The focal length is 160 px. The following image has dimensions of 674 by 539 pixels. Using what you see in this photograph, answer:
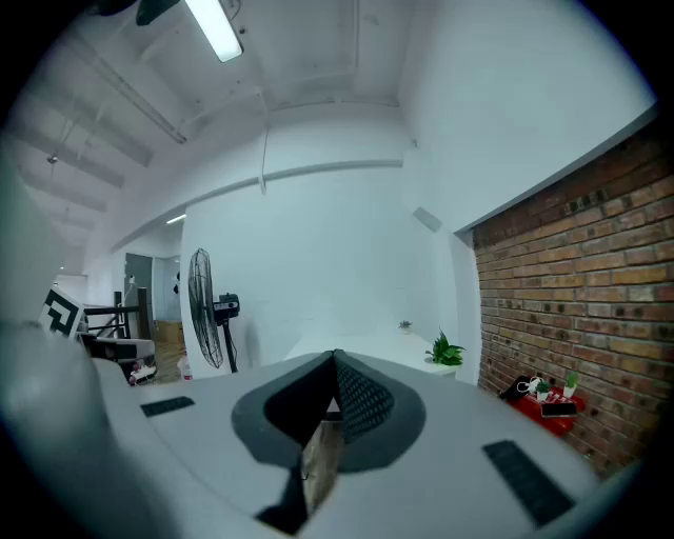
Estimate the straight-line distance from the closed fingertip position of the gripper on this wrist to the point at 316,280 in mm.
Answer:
1007

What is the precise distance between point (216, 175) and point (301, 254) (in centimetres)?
119.9

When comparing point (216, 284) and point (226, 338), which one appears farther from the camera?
point (216, 284)

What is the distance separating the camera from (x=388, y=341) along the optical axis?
0.884 metres

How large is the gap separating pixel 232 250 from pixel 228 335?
0.666 meters

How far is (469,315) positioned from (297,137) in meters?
1.960

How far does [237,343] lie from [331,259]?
99.4 centimetres

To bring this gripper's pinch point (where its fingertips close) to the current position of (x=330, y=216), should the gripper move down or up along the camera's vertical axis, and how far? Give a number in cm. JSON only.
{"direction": "up", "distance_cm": 46.8}

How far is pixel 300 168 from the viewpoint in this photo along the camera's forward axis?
1.125 metres

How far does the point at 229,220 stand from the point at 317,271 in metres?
0.897

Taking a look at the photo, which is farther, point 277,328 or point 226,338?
point 277,328

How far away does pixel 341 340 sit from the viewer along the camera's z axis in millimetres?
981

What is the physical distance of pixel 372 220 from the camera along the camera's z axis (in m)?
1.123

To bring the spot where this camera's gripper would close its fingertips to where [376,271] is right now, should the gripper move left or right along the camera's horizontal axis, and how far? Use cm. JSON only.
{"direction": "right", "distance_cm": 27.9}

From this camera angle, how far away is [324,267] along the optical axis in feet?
3.638

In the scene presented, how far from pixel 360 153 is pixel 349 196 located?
0.398 meters

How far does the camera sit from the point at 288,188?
1.164 metres

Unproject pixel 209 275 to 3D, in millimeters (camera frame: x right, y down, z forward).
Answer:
(-763, 17, 797)

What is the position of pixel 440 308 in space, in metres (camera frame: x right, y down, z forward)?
(0.765, 0.271, 1.046)

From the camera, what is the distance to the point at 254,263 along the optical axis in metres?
1.130

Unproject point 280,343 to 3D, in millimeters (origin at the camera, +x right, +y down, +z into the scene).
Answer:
(-416, 522, 1072)

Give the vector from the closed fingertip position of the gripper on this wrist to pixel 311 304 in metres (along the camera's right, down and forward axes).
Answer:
(-0.177, 0.173, 0.985)

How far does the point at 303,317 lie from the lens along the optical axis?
1.086 m

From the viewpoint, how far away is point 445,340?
21.06 inches
